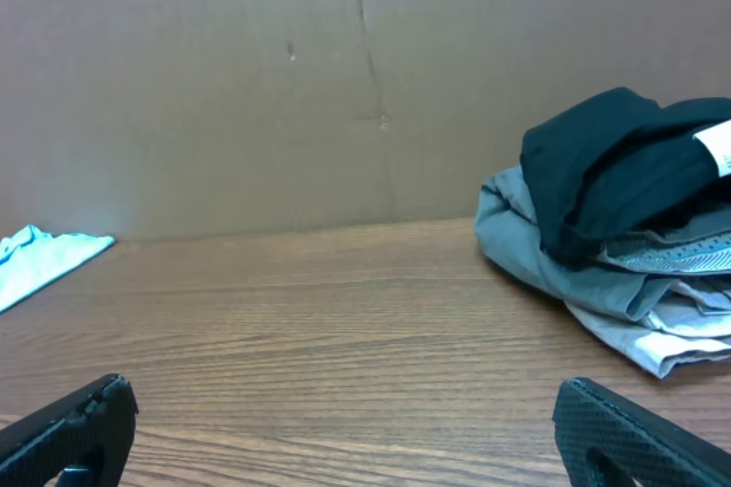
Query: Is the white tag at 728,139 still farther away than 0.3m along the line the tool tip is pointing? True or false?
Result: false
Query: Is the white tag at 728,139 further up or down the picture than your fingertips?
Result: The white tag at 728,139 is further up in the picture.
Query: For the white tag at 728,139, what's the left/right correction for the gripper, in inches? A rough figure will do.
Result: I'd say 10in right.
